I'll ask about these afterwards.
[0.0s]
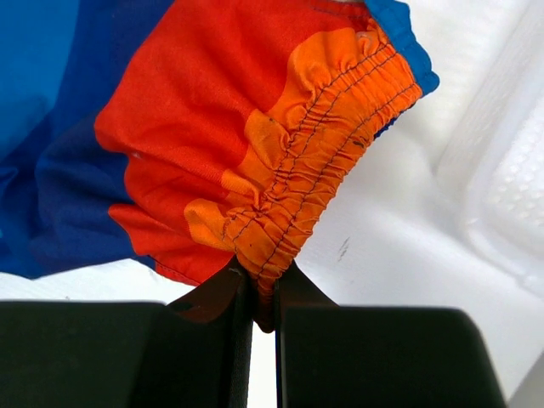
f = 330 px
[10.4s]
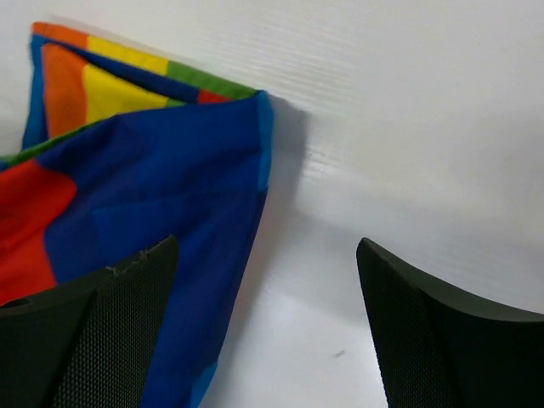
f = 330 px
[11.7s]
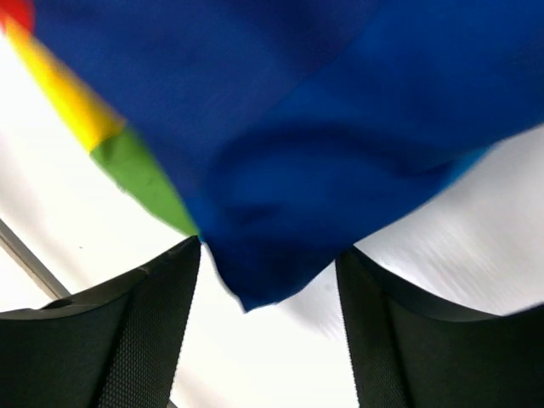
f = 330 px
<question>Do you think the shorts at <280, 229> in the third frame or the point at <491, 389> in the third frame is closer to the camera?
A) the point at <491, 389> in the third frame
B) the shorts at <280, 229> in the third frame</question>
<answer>A</answer>
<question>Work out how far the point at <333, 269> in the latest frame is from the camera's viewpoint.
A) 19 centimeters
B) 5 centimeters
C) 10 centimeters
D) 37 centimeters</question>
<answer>A</answer>
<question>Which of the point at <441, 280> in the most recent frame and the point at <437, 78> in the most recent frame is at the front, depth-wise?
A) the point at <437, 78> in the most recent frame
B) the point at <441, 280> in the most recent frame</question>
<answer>A</answer>
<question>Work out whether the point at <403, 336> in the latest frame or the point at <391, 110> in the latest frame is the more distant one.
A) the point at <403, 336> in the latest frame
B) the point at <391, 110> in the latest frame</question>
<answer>B</answer>
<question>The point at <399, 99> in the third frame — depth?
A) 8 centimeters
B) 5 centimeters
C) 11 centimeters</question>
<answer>C</answer>
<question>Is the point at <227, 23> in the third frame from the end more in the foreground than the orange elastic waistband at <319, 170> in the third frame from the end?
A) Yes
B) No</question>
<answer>B</answer>
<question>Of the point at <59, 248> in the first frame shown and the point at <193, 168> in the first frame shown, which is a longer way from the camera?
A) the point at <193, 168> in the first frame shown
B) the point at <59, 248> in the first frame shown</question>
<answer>B</answer>
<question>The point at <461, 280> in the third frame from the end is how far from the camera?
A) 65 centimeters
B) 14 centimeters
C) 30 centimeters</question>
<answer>C</answer>
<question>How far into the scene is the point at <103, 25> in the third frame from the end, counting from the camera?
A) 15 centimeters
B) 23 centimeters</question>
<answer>B</answer>
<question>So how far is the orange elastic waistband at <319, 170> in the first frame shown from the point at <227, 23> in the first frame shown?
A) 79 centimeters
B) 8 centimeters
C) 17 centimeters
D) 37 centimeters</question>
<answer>B</answer>
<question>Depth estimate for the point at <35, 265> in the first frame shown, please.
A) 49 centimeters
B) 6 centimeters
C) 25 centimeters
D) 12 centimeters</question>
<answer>C</answer>
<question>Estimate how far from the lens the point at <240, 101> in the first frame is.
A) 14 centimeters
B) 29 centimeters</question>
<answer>A</answer>
